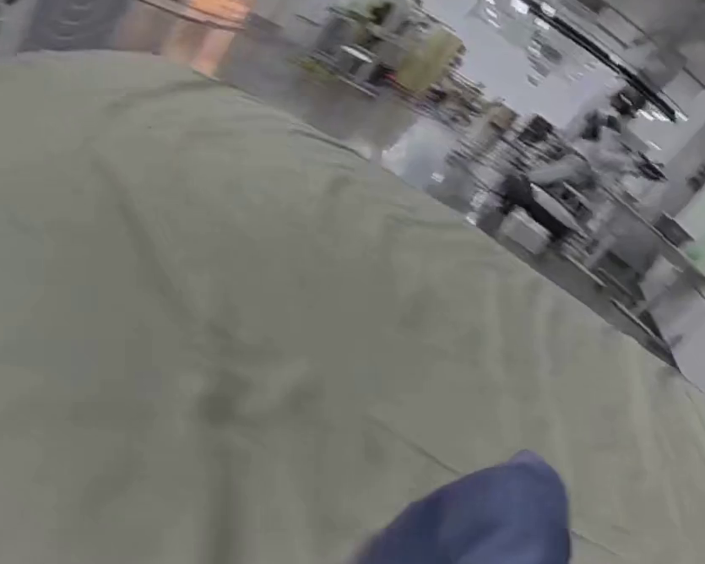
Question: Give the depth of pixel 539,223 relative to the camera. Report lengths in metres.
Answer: 3.705 m

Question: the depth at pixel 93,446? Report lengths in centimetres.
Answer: 24.8 cm

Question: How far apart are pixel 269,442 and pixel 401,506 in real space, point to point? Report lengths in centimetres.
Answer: 9.9 cm

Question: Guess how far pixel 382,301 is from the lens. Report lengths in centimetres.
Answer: 54.0 cm

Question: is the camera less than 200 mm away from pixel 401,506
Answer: no

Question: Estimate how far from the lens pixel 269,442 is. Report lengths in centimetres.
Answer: 30.4 cm

